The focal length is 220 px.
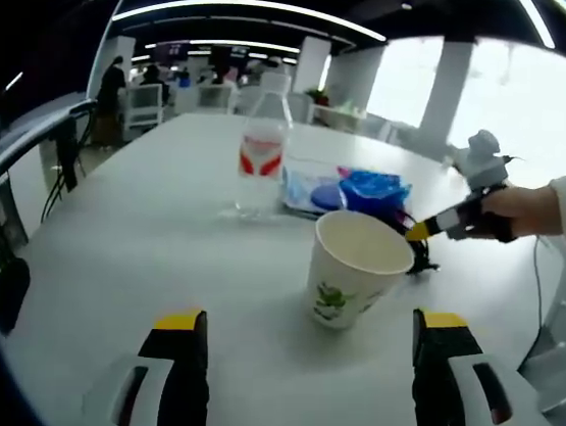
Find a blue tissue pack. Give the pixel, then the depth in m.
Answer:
[348,189], 0.302 m

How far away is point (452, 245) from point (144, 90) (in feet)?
9.741

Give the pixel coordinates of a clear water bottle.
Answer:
[262, 153]

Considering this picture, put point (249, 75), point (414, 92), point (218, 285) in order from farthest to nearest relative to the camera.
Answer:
point (414, 92) → point (249, 75) → point (218, 285)

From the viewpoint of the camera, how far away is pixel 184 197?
297 millimetres

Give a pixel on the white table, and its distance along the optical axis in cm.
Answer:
[140, 235], 21.6 cm

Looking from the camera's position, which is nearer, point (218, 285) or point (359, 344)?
point (359, 344)

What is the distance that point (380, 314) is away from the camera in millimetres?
179

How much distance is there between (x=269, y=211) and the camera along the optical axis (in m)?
0.302

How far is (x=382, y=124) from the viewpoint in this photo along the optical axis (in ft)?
9.021

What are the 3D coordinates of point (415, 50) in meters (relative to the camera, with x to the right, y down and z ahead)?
(2.180, -2.867, 2.417)

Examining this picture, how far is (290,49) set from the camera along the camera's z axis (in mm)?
4652

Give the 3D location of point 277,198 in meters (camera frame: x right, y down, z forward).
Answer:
(-0.008, -0.022, 0.337)

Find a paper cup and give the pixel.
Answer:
(354,266)

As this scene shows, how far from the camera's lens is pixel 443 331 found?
6.8 cm

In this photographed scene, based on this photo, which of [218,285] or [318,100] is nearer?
[218,285]

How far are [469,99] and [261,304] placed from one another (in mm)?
3176

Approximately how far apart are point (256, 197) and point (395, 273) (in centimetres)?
18.3

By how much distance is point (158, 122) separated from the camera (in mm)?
2142

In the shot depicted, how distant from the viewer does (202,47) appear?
388.0 centimetres

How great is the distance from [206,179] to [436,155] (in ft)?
10.128
